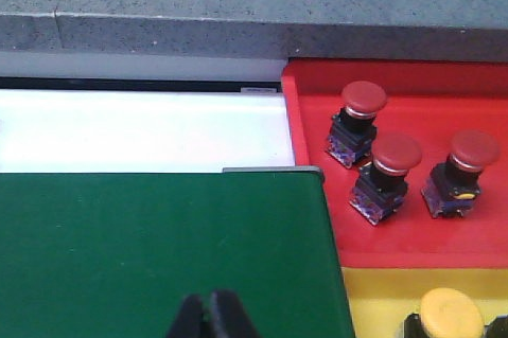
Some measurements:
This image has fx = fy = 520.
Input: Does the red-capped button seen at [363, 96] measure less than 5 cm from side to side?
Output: Yes.
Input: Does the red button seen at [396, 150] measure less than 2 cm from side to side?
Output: No.
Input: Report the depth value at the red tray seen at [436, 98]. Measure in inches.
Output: 21.8 in.
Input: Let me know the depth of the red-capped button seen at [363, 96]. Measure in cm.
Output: 44.4 cm.
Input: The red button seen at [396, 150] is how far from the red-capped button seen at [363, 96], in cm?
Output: 6.4 cm.
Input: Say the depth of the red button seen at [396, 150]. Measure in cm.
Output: 40.4 cm.
